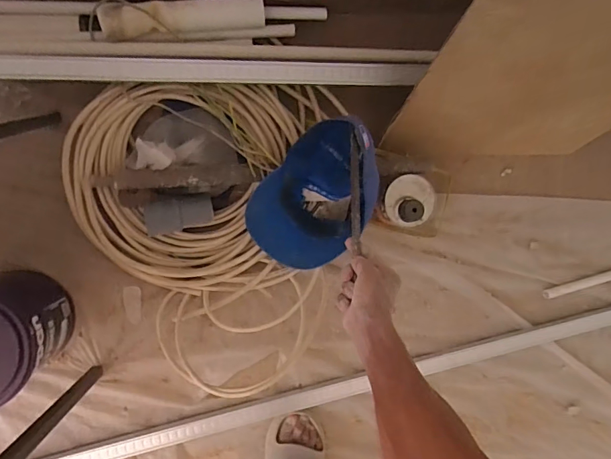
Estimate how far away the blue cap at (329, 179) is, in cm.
74.0
